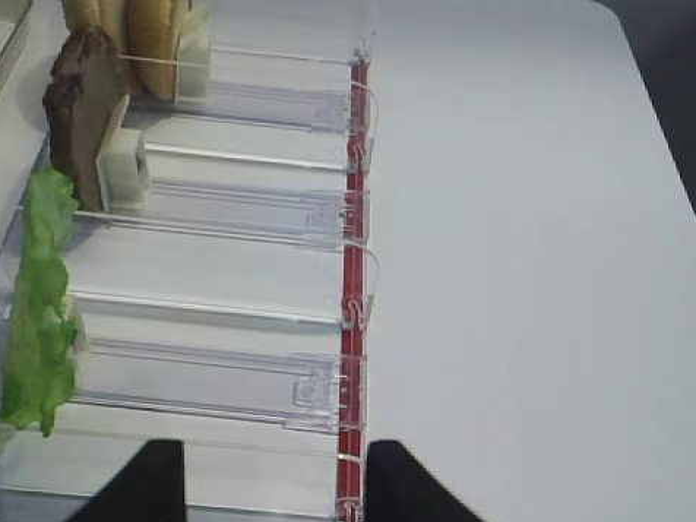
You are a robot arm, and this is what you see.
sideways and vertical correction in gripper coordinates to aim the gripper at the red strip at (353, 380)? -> right 3.7 cm, then down 8.1 cm
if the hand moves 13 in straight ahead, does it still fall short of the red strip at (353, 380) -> no
